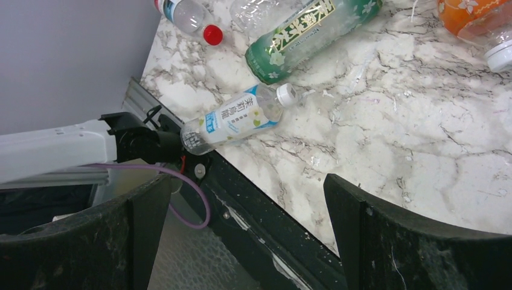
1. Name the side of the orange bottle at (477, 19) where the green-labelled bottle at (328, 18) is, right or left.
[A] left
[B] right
[A] left
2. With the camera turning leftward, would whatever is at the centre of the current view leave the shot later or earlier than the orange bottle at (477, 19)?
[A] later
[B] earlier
[A] later
